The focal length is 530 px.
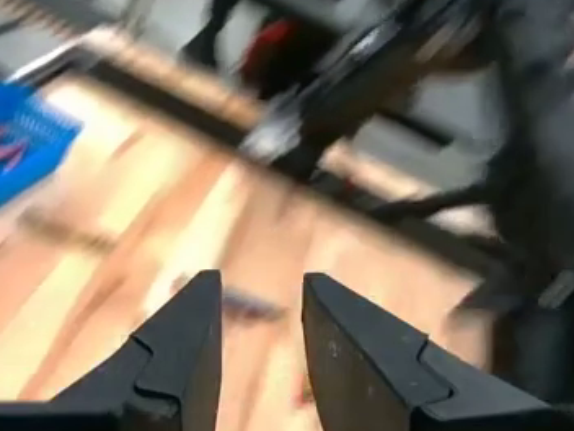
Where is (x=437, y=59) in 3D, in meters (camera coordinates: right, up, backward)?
(0.120, 0.127, -0.444)

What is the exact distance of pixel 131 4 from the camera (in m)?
1.173

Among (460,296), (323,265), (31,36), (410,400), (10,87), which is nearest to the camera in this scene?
(410,400)

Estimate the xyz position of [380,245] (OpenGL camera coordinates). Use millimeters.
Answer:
(124, -40, -744)

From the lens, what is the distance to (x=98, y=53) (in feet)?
2.531

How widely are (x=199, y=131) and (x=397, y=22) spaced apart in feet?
1.188

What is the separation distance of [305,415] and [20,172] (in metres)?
0.352

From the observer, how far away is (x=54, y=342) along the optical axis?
0.421m

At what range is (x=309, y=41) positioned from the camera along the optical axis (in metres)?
0.993

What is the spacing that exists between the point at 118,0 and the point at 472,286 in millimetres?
2992

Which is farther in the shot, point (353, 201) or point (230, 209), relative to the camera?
point (353, 201)

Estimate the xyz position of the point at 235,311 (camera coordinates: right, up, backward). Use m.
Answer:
(-0.053, -0.096, -0.536)

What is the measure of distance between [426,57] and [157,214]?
0.324 m

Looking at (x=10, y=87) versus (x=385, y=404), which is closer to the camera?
(x=385, y=404)

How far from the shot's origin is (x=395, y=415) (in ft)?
0.223

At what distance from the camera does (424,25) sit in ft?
1.404

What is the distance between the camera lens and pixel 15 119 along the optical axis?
0.566m

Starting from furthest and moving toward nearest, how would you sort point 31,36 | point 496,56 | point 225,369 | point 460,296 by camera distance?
point 31,36
point 460,296
point 225,369
point 496,56

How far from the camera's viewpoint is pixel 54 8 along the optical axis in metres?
2.687

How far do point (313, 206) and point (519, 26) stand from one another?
414 mm

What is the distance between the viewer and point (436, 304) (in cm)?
70.0

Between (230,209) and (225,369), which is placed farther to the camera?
(230,209)

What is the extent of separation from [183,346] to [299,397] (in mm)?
450
